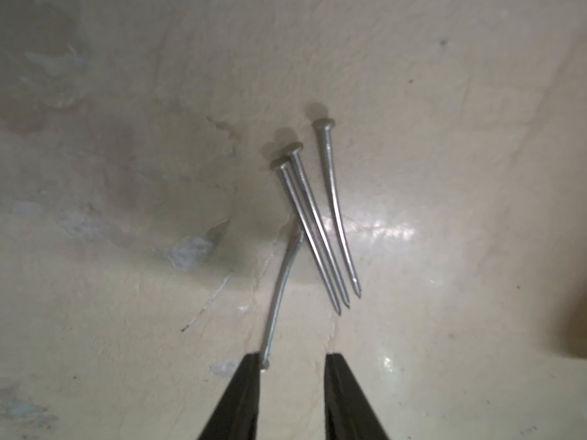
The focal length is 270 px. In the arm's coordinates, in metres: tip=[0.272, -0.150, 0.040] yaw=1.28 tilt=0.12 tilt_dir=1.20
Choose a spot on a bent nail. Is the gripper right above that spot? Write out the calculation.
Bent nail: at (279, 285)
Spot straight below the gripper: (292, 307)
Offset right in the picture ≈ -0.005 m
Offset up in the picture ≈ 0.013 m
Picture right, in the arm's axes = (cos(yaw), sin(yaw)) = (cos(1.28), sin(1.28)) = (0.287, 0.958)
Picture up, in the arm's axes = (-sin(yaw), cos(yaw)) = (-0.958, 0.287)
Move = offset right * picture right + offset up * picture up = -0.005 * (0.287, 0.958) + 0.013 * (-0.958, 0.287) = (-0.014, -0.001) m
Target = tip + move = (0.272, -0.150) + (-0.014, -0.001) = (0.258, -0.151) m
Length of the move = sqrt((-0.014)^2 + (-0.001)^2) = 0.014 m
Lined up (within 0.02 m)? 0.014 < 0.02, so yes
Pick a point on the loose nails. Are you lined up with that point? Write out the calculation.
Loose nails: at (309, 237)
Spot straight below the gripper: (292, 307)
Offset right in the picture ≈ 0.007 m
Offset up in the picture ≈ 0.035 m
Picture right, in the arm's axes = (cos(yaw), sin(yaw)) = (cos(1.28), sin(1.28)) = (0.287, 0.958)
Picture up, in the arm's axes = (-sin(yaw), cos(yaw)) = (-0.958, 0.287)
Move = offset right * picture right + offset up * picture up = 0.007 * (0.287, 0.958) + 0.035 * (-0.958, 0.287) = (-0.032, 0.017) m
Target = tip + move = (0.272, -0.150) + (-0.032, 0.017) = (0.240, -0.133) m
Length of the move = sqrt((-0.032)^2 + 0.017^2) = 0.036 m
Lined up (within 0.02 m)? 0.036 >= 0.02, so no
